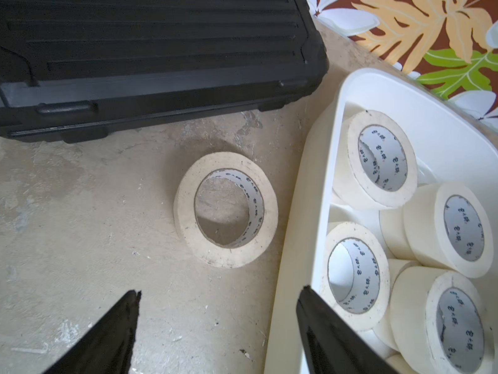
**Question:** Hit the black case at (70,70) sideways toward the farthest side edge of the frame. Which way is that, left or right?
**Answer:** Right.

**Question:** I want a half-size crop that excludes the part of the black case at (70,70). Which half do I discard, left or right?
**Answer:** Left.

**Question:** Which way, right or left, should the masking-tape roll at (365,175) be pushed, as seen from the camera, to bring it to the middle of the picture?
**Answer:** Left.

